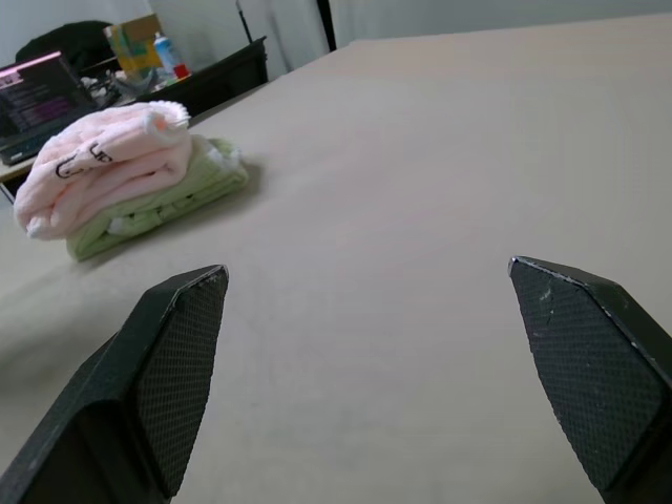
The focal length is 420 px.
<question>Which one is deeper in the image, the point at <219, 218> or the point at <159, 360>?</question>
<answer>The point at <219, 218> is the more distant one.</answer>
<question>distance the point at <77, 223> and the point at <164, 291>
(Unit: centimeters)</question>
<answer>~35.5 centimeters</answer>
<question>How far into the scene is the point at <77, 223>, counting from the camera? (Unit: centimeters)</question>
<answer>I'd say 36.9 centimeters.</answer>
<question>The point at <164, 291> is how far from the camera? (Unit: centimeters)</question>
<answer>Its depth is about 7.6 centimeters.</answer>
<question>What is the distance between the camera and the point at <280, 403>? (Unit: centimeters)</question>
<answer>18.0 centimeters.</answer>
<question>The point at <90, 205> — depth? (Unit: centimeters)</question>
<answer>The depth is 36.7 centimeters.</answer>
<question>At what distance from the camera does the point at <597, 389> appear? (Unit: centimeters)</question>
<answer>Around 7.0 centimeters.</answer>
